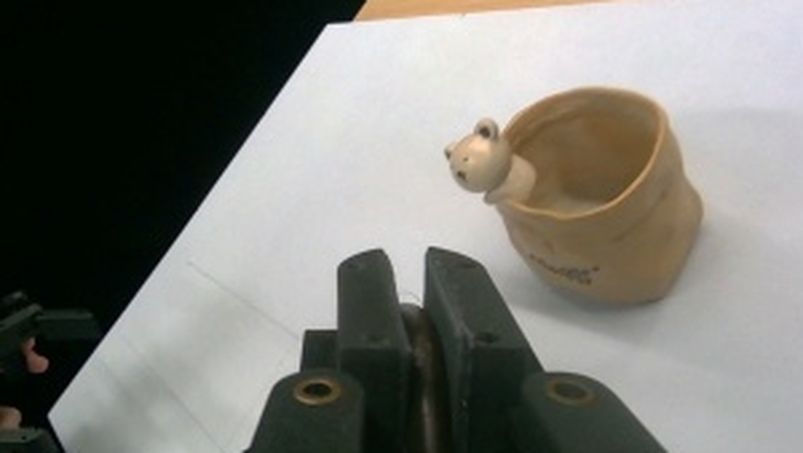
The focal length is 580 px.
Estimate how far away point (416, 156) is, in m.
0.43
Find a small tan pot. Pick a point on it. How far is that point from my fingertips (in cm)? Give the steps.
Where the fingertips would meet: pixel (398, 304), depth ≈ 11.2 cm
Small tan pot: pixel (603, 223), depth ≈ 22.3 cm
Forward = object depth - fingertip depth = 22.3 - 11.2 = 11.1 cm
Right of the fingertips ≈ 8.8 cm
Down from the fingertips ≈ -2.4 cm
Straight-line distance = sqrt(forward^2 + right^2 + down^2) = sqrt(11.1^2 + 8.8^2 + (-2.4)^2) = 14.4 cm
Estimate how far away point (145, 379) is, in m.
0.50
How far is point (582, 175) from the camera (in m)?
0.29
